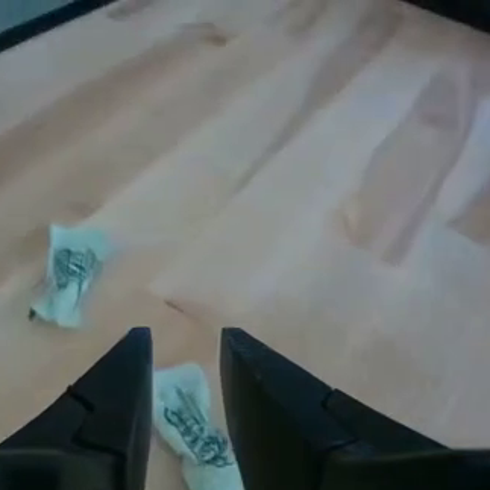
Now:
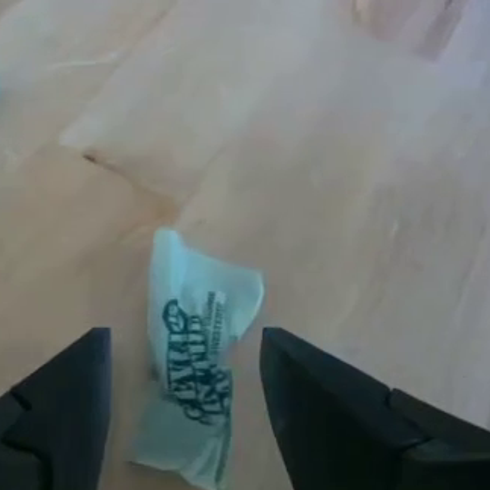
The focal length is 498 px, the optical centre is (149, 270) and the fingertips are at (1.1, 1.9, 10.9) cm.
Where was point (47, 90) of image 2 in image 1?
[142, 252]
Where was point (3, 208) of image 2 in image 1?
[110, 330]
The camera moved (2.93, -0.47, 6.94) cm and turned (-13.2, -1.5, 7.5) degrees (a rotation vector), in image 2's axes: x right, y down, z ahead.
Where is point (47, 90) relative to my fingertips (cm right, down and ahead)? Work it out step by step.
Match in image 1: (142, 252)
Lens distortion: small
With the camera's turn undone = (142, 252) rotated by (13.2, 1.5, -7.5) degrees = (145, 135)
Shift in x = 145 - 47 = 98 px
Pixels from centre = 145 - 149 = -4 px
Depth = (focal length · move right - pixels from centre · move ahead) / shift = (498 · 2.93 - (-4) · 6.94) / 98 = (1459.14 - (-27.76)) / 98 = 1486.9 / 98 = 15.2 cm
Right of the camera = (x - centre x) · depth / focal length = (47 - 149) · 15.2 / 498 = -3.1 cm
Down from the camera = (y - centre y) · depth / focal length = (90 - 270) · 15.2 / 498 = -5.5 cm
Offset = (right, down, depth) - fingertips = (-3.1, -5.5, 15.2) - (1.1, 1.9, 10.9) = (-4.2, -7.4, 4.3) cm
Between the fingers? no
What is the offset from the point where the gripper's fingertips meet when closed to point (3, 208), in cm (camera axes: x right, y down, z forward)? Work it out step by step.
Match in image 1: (110, 330)
Lens distortion: small
With the camera's turn undone = (110, 330) rotated by (13.2, 1.5, -7.5) degrees = (124, 219)
Shift in x = 124 - 3 = 121 px
Pixels from centre = 124 - 149 = -25 px
Depth = (focal length · move right - pixels from centre · move ahead) / shift = (498 · 2.93 - (-25) · 6.94) / 121 = (1459.14 - (-173.5)) / 121 = 1632.64 / 121 = 13.5 cm
Right of the camera = (x - centre x) · depth / focal length = (3 - 149) · 13.5 / 498 = -4.0 cm
Down from the camera = (y - centre y) · depth / focal length = (208 - 270) · 13.5 / 498 = -1.7 cm
Offset = (right, down, depth) - fingertips = (-4.0, -1.7, 13.5) - (1.1, 1.9, 10.9) = (-5.1, -3.6, 2.6) cm
Between the fingers? no
